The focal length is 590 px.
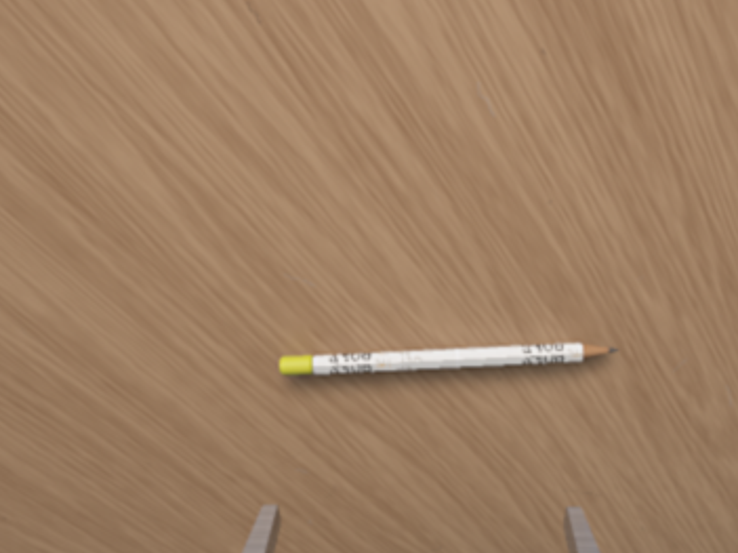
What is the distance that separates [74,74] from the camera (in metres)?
0.182

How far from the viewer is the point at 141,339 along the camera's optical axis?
0.233 metres

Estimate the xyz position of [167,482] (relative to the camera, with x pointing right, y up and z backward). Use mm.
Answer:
(-91, -94, -276)

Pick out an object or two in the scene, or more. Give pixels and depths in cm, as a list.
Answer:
- pencil [440,358]: 22.3 cm

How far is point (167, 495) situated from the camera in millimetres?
281

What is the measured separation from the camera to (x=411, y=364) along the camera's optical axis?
0.225m

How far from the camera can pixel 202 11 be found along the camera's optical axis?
0.558 feet

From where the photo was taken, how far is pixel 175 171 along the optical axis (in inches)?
7.71

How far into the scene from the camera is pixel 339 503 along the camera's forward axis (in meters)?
0.281

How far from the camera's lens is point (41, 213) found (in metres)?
0.206
